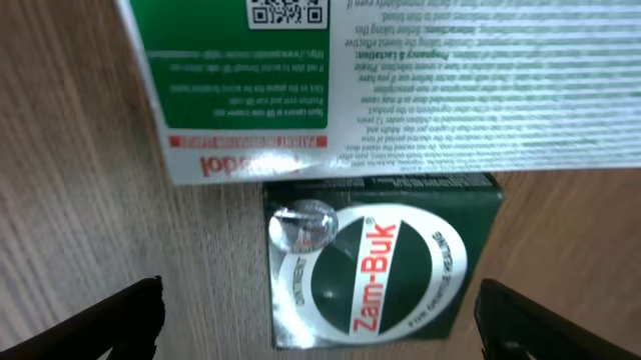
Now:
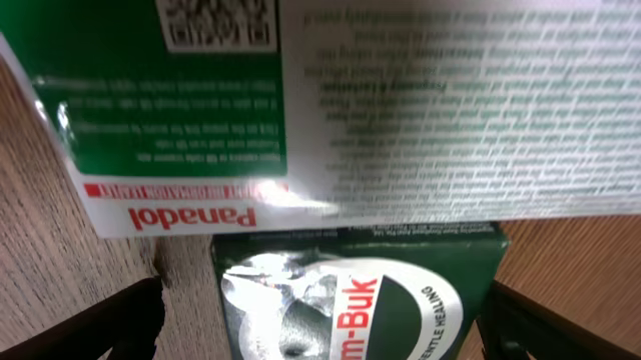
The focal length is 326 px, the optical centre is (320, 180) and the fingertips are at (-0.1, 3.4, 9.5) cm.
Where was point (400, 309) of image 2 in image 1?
[414, 254]
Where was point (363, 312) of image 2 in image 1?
[383, 257]
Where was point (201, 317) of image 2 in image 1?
[234, 279]
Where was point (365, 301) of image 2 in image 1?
[385, 246]
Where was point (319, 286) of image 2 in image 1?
[347, 231]
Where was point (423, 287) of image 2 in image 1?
[433, 232]
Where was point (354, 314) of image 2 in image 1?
[375, 258]
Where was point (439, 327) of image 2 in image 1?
[446, 273]
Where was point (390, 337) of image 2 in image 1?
[404, 282]
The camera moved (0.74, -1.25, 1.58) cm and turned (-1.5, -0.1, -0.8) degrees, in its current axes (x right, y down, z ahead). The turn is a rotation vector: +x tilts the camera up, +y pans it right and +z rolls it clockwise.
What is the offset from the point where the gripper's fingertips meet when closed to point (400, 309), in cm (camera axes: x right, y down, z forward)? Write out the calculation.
Same point in image 1: (414, 254)
Lens distortion: small
Corrected for the turn = (414, 254) rotated by (1.5, 0.1, 0.8) degrees = (413, 246)
Disparity in y = 246 − 309 = -63 px
Pixels from centre = 246 − 180 = 66 px
Depth = (focal length × move down − pixels from centre × move ahead) / disparity = (326 × (-1.25) − 66 × 1.58) / (-63) = (-407.5 − 104.28) / (-63) = -511.78 / (-63) = 8.1 cm
Right of the camera = (x − centre x) × depth / focal length = (400 − 320) × 8.1 / 326 = 2.0 cm
Down from the camera = (y − centre y) × depth / focal length = (309 − 180) × 8.1 / 326 = 3.2 cm
From the fingertips = (right, down, depth) − fingertips = (2.0, 3.2, 8.1) − (-0.1, 3.4, 9.5) = (2.1, -0.2, -1.4) cm
If I closed now, would that point be between the fingertips? maybe
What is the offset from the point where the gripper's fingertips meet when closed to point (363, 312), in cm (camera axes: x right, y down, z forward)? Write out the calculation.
Same point in image 1: (383, 257)
Lens distortion: small
Corrected for the turn = (383, 257) rotated by (1.5, 0.1, 0.8) degrees = (382, 249)
Disparity in y = 249 − 312 = -63 px
Pixels from centre = 249 − 180 = 69 px
Depth = (focal length × move down − pixels from centre × move ahead) / disparity = (326 × (-1.25) − 69 × 1.58) / (-63) = (-407.5 − 109.02) / (-63) = -516.52 / (-63) = 8.2 cm
Right of the camera = (x − centre x) × depth / focal length = (363 − 320) × 8.2 / 326 = 1.1 cm
Down from the camera = (y − centre y) × depth / focal length = (312 − 180) × 8.2 / 326 = 3.3 cm
From the fingertips = (right, down, depth) − fingertips = (1.1, 3.3, 8.2) − (-0.1, 3.4, 9.5) = (1.2, -0.1, -1.3) cm
If I closed now, would that point be between the fingertips? yes
